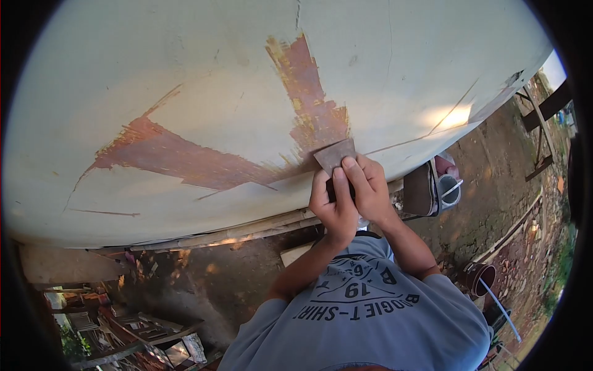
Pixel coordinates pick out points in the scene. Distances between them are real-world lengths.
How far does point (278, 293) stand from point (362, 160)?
0.351m

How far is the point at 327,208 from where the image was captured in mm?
275

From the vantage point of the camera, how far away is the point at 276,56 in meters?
0.091

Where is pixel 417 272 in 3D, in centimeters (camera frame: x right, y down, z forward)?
(25.9, 19.4, 30.5)

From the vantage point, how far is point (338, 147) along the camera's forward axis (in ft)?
0.821

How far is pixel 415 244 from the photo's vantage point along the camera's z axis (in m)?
0.301

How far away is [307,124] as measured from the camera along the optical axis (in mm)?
182

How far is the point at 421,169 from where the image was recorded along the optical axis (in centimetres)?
78.3

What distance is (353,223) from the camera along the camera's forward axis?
10.99 inches

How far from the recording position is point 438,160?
3.342 feet

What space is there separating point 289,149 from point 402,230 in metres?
0.242

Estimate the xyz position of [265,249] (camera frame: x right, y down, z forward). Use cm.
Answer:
(-29.2, 67.3, 174.8)

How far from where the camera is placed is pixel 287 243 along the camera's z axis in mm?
1742

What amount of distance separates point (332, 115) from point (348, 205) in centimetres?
13.6

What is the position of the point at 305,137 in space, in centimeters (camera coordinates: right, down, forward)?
(1.2, -4.9, 21.1)
